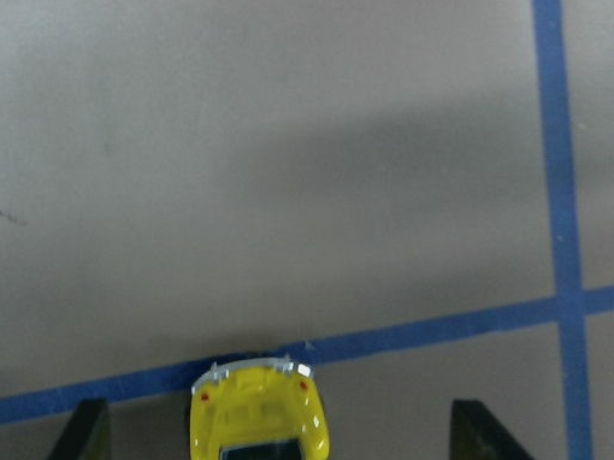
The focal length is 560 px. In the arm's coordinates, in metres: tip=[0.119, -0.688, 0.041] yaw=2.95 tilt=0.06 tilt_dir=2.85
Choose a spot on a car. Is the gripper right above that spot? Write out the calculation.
Car: pixel (259, 440)
Going straight down, the gripper lands at: (266, 381)
Offset right in the picture ~ -0.003 m
Offset up in the picture ~ -0.014 m
Picture right, in the arm's axes = (cos(yaw), sin(yaw)) = (cos(2.95), sin(2.95)) = (-0.982, 0.190)
Picture up, in the arm's axes = (-sin(yaw), cos(yaw)) = (-0.190, -0.982)
Move = offset right * picture right + offset up * picture up = -0.003 * (-0.982, 0.190) + (-0.014) * (-0.190, -0.982) = (0.006, 0.013) m
New position = tip + move = (0.119, -0.688) + (0.006, 0.013) = (0.125, -0.675) m
Length of the move = sqrt(0.006**2 + 0.013**2) = 0.014 m
Lined up (within 0.02 m)? 0.014 < 0.02, so yes
